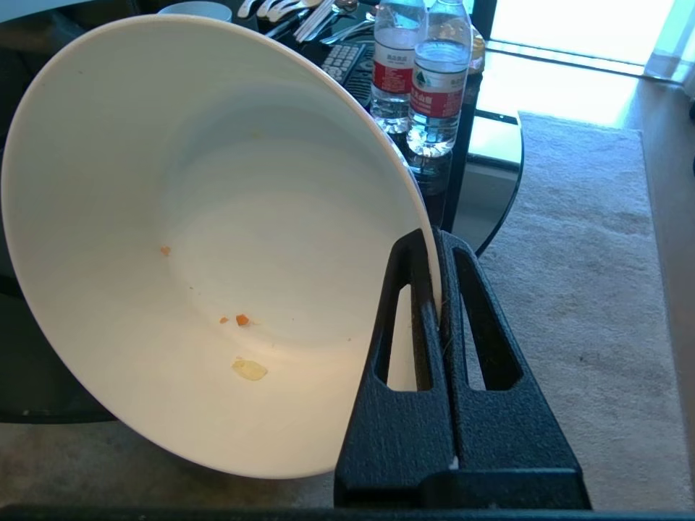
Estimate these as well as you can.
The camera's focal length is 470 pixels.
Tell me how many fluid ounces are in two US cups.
Two US cups equal 16 US fluid ounces.

If you stretched a string from the point at x=183, y=115 straight to the dish at pixel x=204, y=239, how long would it be? A rough figure will do.
5 cm

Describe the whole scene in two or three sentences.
A black gripper holds the rim of a large white bowl that has a few small orange and yellowish scraps inside. Behind it, two clear bottles with red and white labels stand on a dark glossy table near some cutlery. A light rug covers part of the floor, and bright light comes in at the top right.

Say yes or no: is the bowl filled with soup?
No, it's nearly empty.

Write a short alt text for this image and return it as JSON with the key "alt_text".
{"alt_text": "A black gripper grasping the rim of a white bowl with a few food scraps in it, beside a dark table."}

